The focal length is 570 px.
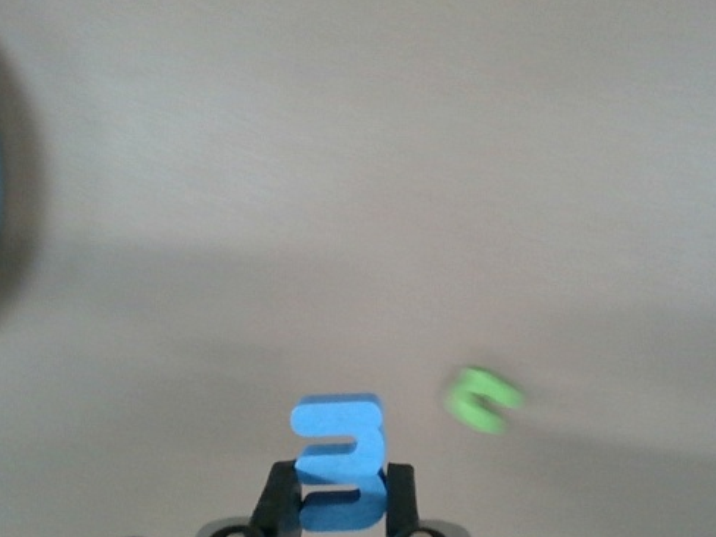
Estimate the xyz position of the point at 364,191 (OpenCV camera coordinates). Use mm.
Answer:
(3, -34, 254)

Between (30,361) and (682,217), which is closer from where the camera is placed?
(682,217)

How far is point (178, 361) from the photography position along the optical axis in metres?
0.279

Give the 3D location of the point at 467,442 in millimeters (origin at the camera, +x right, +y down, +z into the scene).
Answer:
(50, 79, 253)

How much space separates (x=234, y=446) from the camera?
0.277 meters

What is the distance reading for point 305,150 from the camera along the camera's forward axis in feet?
0.847

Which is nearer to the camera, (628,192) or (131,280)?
(628,192)

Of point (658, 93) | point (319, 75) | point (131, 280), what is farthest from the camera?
point (131, 280)

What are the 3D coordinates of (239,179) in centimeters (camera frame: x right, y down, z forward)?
(-5.4, -4.0, 26.6)

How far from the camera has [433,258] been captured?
250mm

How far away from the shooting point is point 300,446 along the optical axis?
269mm

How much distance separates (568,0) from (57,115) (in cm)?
23.8

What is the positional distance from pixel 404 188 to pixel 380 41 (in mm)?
63

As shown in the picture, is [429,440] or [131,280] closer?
[429,440]

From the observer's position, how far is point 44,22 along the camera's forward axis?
0.920 ft

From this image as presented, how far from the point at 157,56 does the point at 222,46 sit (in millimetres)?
32

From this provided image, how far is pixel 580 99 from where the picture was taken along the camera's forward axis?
0.763 ft

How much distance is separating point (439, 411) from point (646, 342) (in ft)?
0.307

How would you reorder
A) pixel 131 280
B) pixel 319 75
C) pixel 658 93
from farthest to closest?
pixel 131 280, pixel 319 75, pixel 658 93

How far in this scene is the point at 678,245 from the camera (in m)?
0.229

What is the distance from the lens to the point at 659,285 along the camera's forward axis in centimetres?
23.1

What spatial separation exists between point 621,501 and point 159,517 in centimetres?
22.6

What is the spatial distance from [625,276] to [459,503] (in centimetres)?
12.6
